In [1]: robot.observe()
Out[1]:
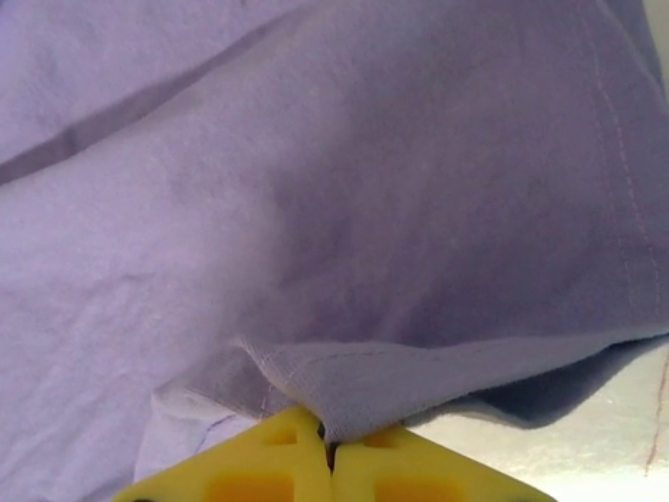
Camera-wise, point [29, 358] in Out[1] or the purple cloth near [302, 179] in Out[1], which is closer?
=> The purple cloth near [302, 179] in Out[1]
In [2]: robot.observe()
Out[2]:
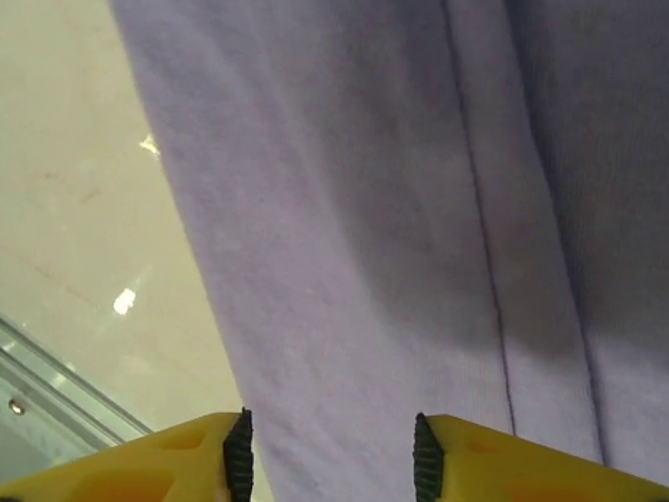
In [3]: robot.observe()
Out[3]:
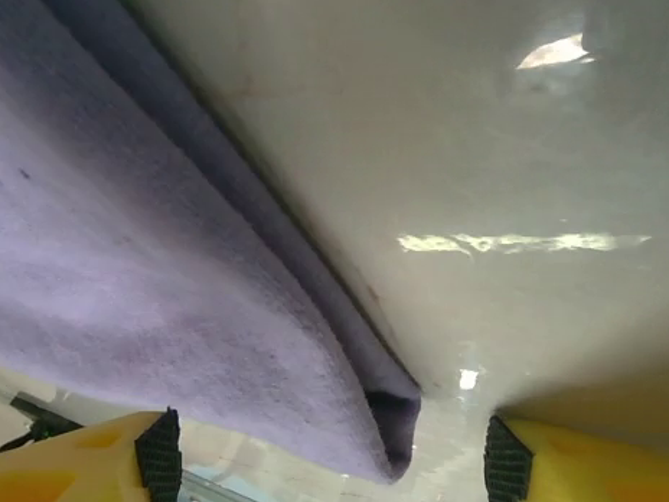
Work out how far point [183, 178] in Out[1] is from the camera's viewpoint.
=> Roughly 7.7 inches
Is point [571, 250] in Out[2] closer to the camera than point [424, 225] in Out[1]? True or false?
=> True
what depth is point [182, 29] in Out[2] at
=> Roughly 4.2 inches
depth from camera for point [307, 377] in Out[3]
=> Roughly 3.9 inches
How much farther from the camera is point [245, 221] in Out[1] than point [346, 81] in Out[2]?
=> 3.8 inches
